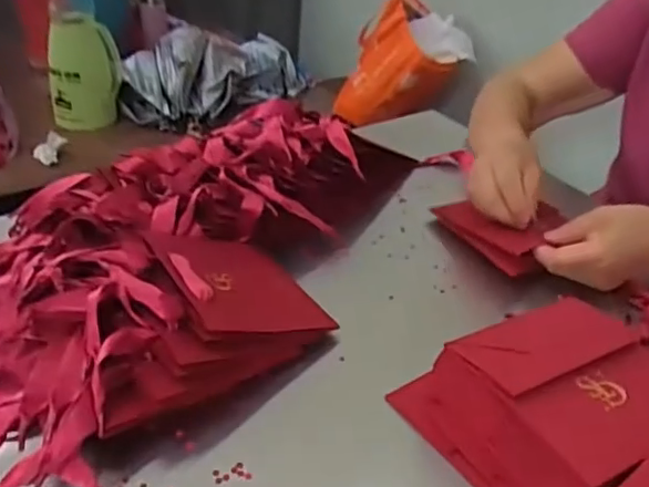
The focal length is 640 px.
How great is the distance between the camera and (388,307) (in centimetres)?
61.8

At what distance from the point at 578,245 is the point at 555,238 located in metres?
0.029

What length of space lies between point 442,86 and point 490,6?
1.078 ft

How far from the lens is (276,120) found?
2.353 ft

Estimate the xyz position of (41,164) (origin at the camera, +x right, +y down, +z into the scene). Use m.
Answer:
(-0.595, -0.167, 1.357)

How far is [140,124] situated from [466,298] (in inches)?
41.91

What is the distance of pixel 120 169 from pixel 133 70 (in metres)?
0.927

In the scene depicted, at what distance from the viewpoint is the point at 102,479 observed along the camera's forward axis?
18.35 inches

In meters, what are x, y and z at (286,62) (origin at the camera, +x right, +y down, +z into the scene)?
(-0.097, -0.462, 1.645)

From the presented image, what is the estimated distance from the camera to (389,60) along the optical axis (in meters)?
1.511

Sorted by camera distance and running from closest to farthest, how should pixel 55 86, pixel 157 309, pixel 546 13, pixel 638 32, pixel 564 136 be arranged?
pixel 157 309 < pixel 638 32 < pixel 564 136 < pixel 55 86 < pixel 546 13

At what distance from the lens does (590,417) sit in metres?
0.428

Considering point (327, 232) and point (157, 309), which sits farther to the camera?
point (327, 232)

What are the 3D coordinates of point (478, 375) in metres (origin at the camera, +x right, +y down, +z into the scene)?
(0.109, 0.093, 0.455)

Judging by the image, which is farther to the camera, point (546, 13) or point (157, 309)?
point (546, 13)

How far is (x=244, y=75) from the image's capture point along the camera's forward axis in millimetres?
1568

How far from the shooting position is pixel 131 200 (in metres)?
0.619

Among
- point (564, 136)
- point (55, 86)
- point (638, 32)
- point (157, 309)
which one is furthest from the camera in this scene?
point (55, 86)

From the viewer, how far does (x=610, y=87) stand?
919 millimetres

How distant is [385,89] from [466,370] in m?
1.133

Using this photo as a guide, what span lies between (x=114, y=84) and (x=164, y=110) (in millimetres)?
118

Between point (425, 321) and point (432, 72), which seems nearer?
point (425, 321)

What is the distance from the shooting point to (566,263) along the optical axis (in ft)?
2.057
